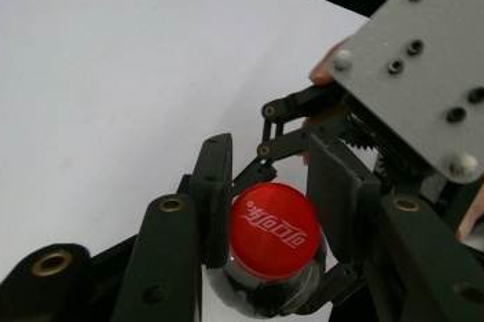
<question>In the real world, how wide is the red cap in millimetres?</question>
<answer>~27 mm</answer>
<question>I need the actual distance from the bottle @ 266,284 to the red cap @ 275,231, not the on-screen one. [millimetres]</question>
<answer>~17 mm</answer>
<question>distance from camera to the red cap in millimetres?</question>
<answer>~91 mm</answer>
